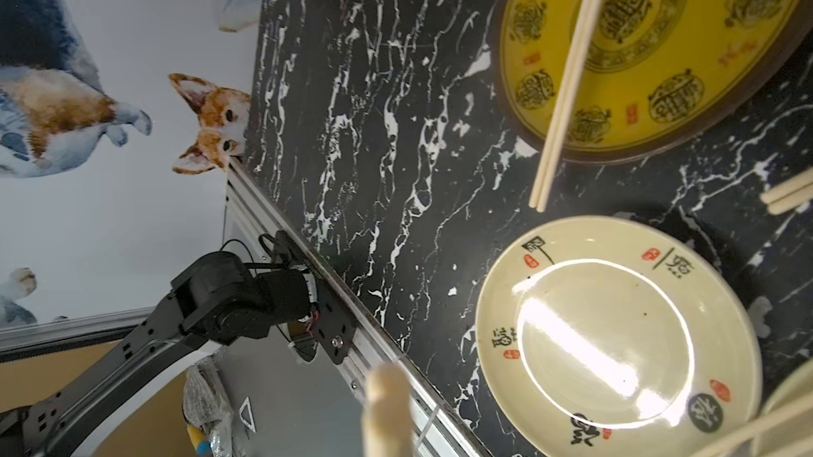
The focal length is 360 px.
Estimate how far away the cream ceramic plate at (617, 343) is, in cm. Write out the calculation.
Physical size ≈ 14.8 cm
Opposite edges: (544, 452), (688, 247)
Size in pixels = √((688 − 544)² + (452 − 247)²) = 251 px
Depth = focal length × physical size ÷ size in pixels = 360 × 14.8 ÷ 251 = 21.2 cm
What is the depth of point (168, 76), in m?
0.52
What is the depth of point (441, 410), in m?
0.34
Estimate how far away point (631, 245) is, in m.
0.20
